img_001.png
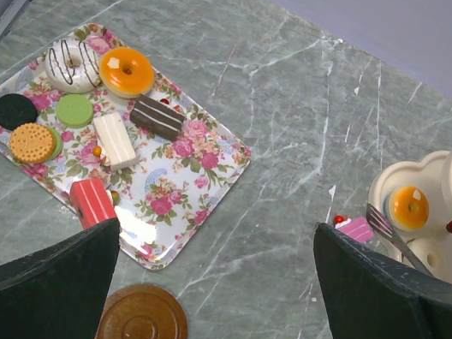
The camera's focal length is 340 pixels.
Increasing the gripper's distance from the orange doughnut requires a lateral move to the right.
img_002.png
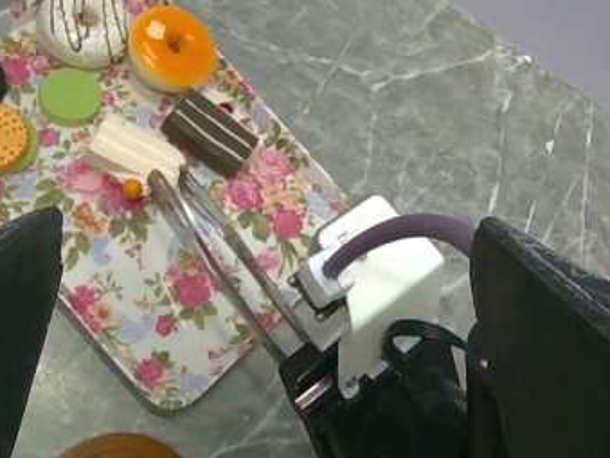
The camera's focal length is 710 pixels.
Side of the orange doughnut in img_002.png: left.
